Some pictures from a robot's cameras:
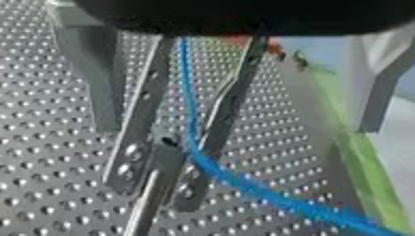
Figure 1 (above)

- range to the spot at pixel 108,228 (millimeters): 365
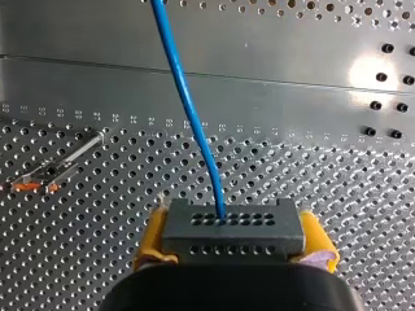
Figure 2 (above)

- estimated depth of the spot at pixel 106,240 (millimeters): 490
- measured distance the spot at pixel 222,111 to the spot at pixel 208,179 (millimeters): 82
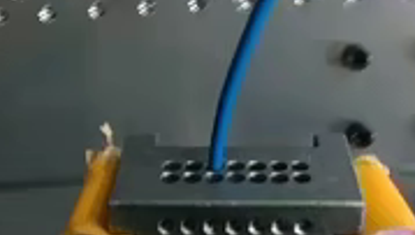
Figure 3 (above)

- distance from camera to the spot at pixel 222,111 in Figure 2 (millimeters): 437
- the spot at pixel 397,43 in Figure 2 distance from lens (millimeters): 409
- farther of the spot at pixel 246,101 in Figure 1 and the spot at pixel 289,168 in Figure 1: spot at pixel 246,101 in Figure 1
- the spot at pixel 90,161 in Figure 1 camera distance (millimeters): 424
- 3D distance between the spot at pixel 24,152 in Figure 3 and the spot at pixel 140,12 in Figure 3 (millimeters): 75
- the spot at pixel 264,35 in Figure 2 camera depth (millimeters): 413
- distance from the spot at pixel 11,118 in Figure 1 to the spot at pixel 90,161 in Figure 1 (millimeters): 64
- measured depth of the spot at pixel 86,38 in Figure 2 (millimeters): 422
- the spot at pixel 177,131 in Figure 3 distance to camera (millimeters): 277
